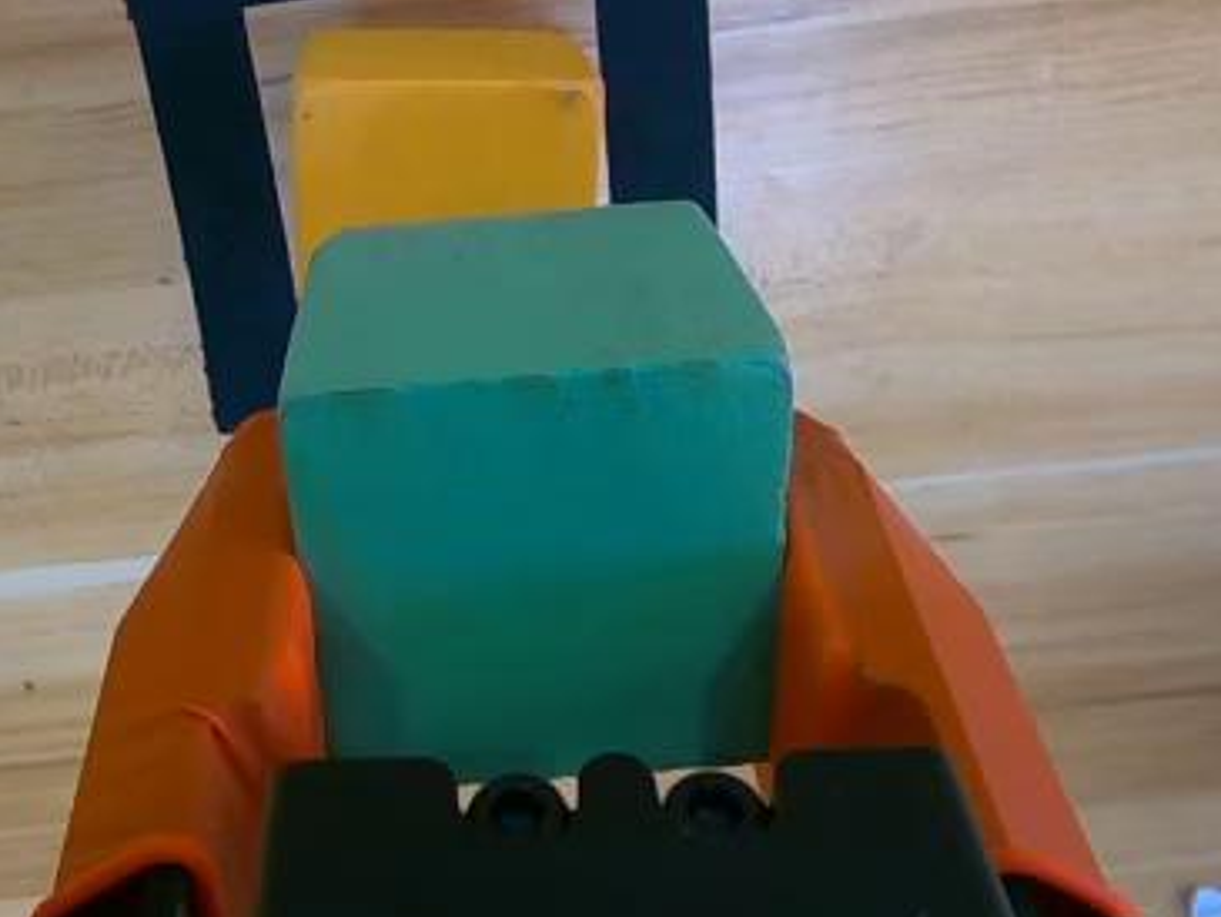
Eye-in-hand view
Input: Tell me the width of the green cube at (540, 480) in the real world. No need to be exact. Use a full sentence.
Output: The real width of the green cube at (540, 480) is roughly 4 centimeters.
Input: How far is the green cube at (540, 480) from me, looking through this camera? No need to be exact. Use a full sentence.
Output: The distance from the camera to the green cube at (540, 480) is 11 centimeters.
